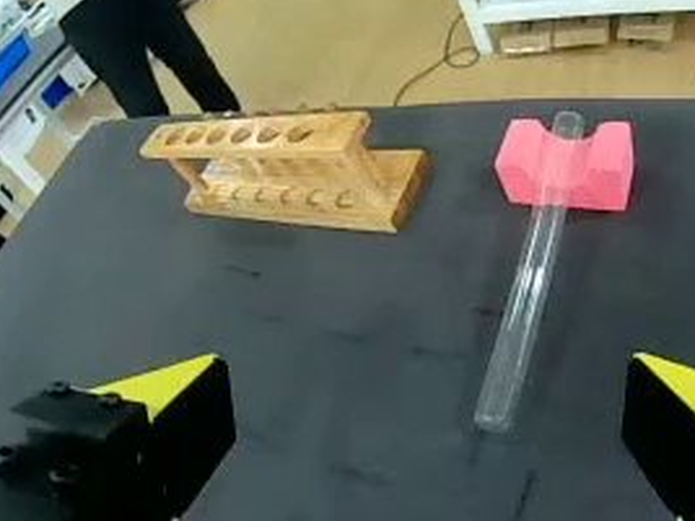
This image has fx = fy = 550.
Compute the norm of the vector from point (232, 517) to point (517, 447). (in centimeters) Just about 18.4 cm.
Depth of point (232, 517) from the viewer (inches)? 12.6 in from the camera.
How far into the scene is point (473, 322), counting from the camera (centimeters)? I'd say 32.0 cm.
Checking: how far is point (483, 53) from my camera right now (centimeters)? Roughly 171.4 cm.
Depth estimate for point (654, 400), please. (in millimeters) The depth is 87 mm.
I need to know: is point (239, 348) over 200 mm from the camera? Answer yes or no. yes
